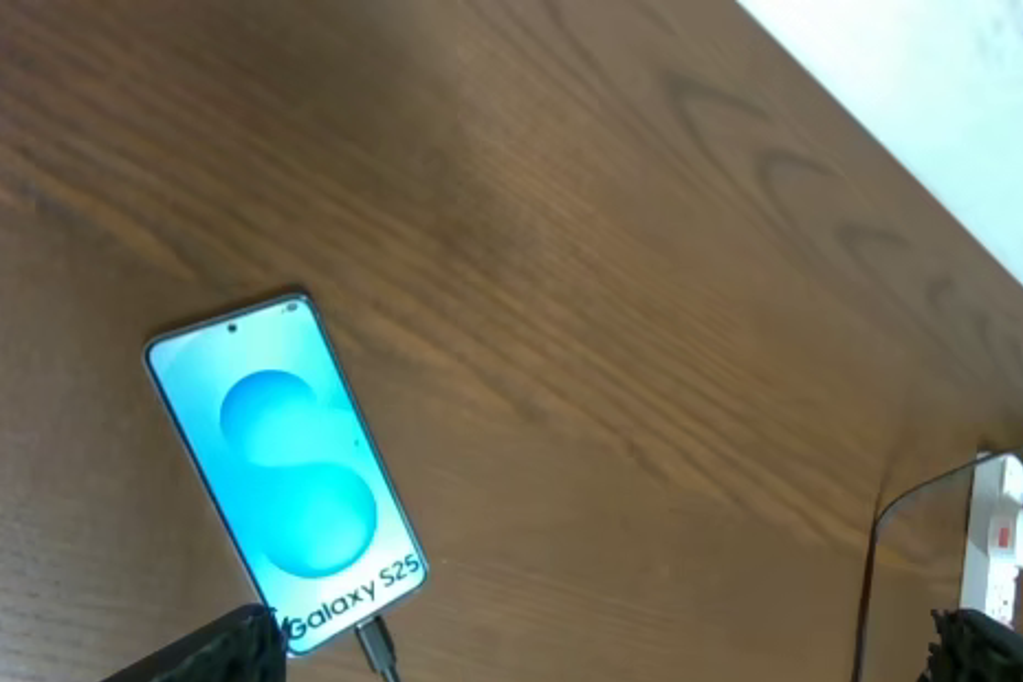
Split the photo with one vertical cut so the phone and the white adapter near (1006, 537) land in different parts: is the white adapter in the right or left part?
[A] right
[B] left

[A]

Wiping the photo from its left edge toward its right edge, which gets reached sooner, the phone or the white adapter?
[A] the white adapter
[B] the phone

[B]

